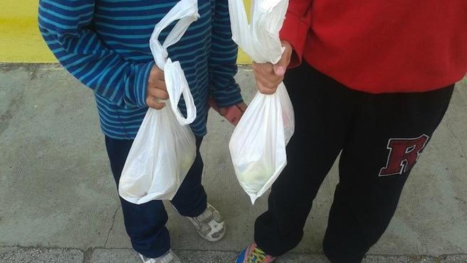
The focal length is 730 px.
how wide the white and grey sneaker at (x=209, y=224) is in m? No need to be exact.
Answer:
Around 0.1 metres
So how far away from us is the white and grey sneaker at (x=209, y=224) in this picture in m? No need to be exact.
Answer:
Around 2.3 metres
